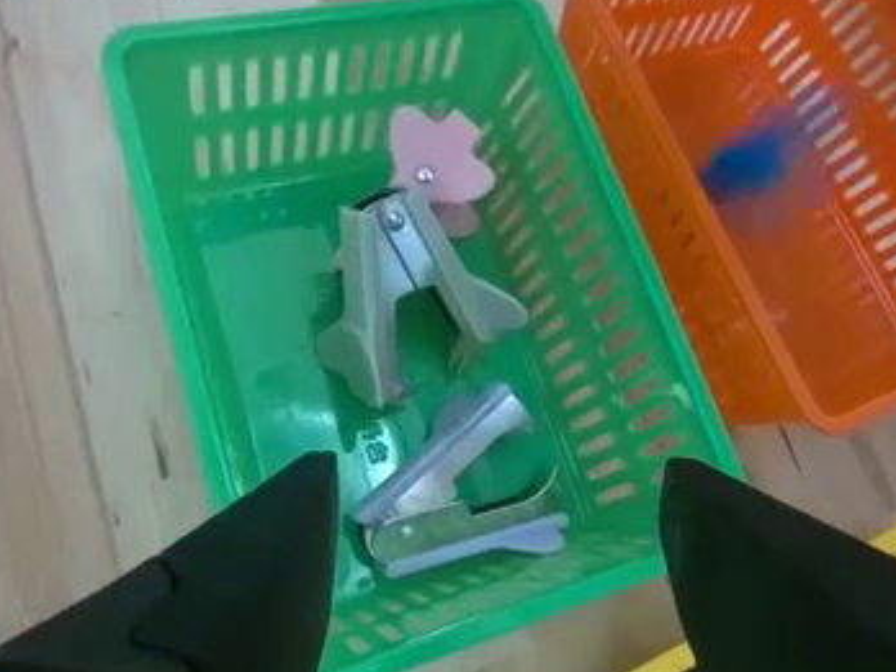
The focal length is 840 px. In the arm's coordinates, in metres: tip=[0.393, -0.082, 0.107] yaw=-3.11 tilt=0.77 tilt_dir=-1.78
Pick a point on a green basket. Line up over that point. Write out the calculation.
Green basket: at (189, 343)
Going straight down, the gripper lands at: (362, 585)
Gap right in the picture ~ -0.046 m
Gap up in the picture ~ 0.041 m
Picture right, in the arm's axes = (cos(yaw), sin(yaw)) = (cos(-3.11), sin(-3.11)) = (-1.000, -0.032)
Picture up, in the arm's axes = (-sin(yaw), cos(yaw)) = (0.032, -1.000)
Move = gap right * picture right + gap up * picture up = -0.046 * (-1.000, -0.032) + 0.041 * (0.032, -1.000) = (0.047, -0.040) m
Target = tip + move = (0.393, -0.082) + (0.047, -0.040) = (0.440, -0.122) m
Distance to move = sqrt(0.047**2 + (-0.040)**2) = 0.062 m
Lined up before the move (within 0.02 m)? 0.062 >= 0.02, so no
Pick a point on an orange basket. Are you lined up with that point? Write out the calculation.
Orange basket: at (886, 266)
Going straight down, the gripper lands at: (362, 585)
Gap right in the picture ~ 0.177 m
Gap up in the picture ~ 0.109 m
Picture right, in the arm's axes = (cos(yaw), sin(yaw)) = (cos(-3.11), sin(-3.11)) = (-1.000, -0.032)
Picture up, in the arm's axes = (-sin(yaw), cos(yaw)) = (0.032, -1.000)
Move = gap right * picture right + gap up * picture up = 0.177 * (-1.000, -0.032) + 0.109 * (0.032, -1.000) = (-0.174, -0.115) m
Target = tip + move = (0.393, -0.082) + (-0.174, -0.115) = (0.219, -0.197) m
Distance to move = sqrt((-0.174)**2 + (-0.115)**2) = 0.209 m
Lined up (within 0.02 m)? 0.209 >= 0.02, so no
